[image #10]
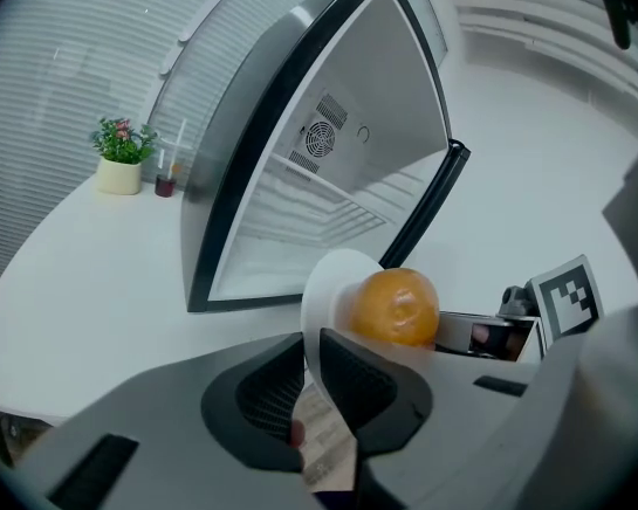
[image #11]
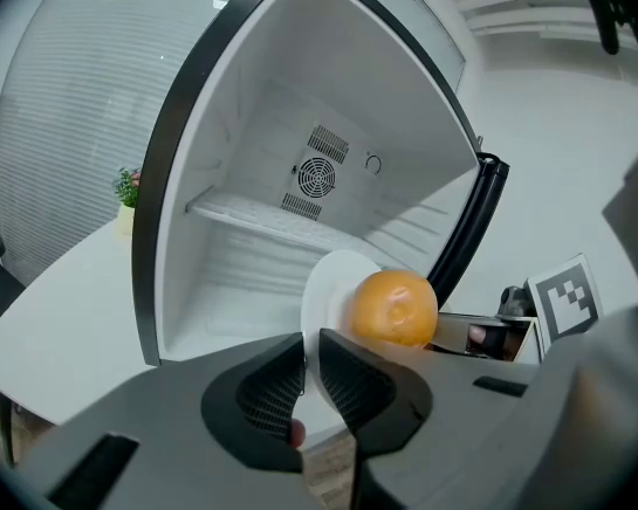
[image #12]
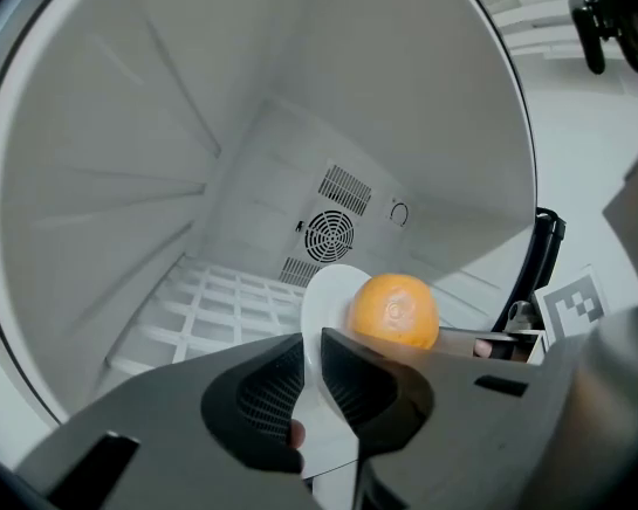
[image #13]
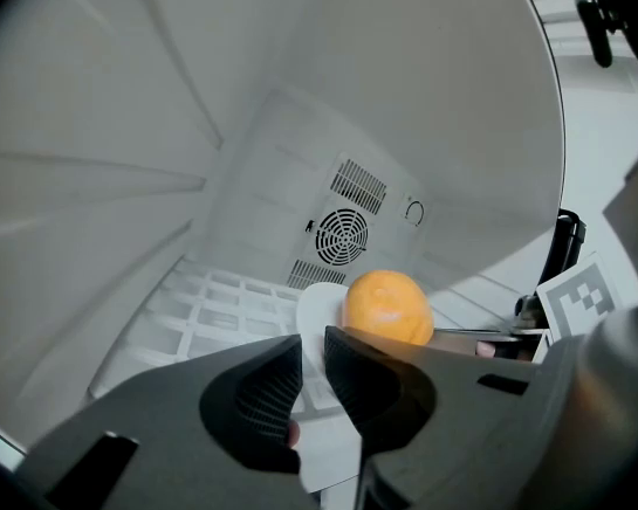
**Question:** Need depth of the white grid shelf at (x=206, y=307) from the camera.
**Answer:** 0.122 m

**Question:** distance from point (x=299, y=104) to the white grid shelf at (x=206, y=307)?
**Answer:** 0.224 m

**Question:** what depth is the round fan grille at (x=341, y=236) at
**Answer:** 0.229 m

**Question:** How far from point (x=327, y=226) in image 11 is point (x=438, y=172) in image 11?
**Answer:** 0.254 m

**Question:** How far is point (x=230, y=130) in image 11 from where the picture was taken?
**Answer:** 0.185 m

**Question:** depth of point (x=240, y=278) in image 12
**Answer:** 0.203 m

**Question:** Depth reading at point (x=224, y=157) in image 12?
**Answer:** 0.162 m

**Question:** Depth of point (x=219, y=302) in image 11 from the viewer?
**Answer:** 0.267 m

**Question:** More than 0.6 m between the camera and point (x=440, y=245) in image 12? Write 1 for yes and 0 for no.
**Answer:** 0

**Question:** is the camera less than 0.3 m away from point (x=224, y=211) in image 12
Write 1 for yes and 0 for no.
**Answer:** 1

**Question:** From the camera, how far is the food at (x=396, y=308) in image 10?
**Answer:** 0.118 m

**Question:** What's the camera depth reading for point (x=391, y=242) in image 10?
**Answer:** 0.415 m

